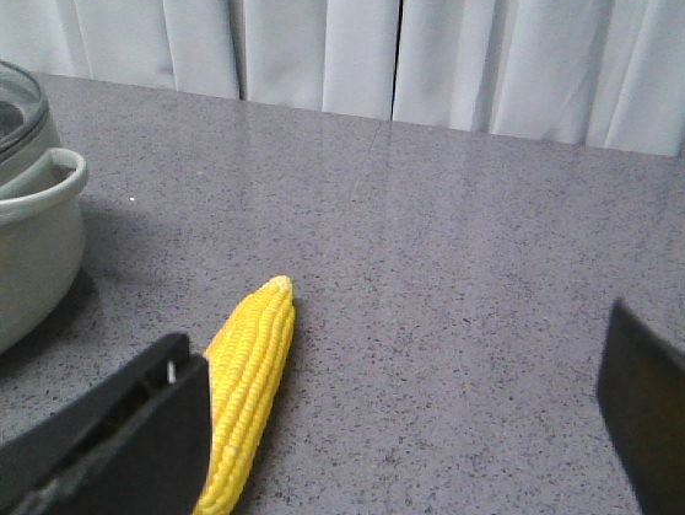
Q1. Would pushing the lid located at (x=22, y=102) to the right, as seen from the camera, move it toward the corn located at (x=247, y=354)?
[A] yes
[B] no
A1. A

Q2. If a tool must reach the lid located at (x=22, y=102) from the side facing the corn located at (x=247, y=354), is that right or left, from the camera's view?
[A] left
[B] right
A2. B

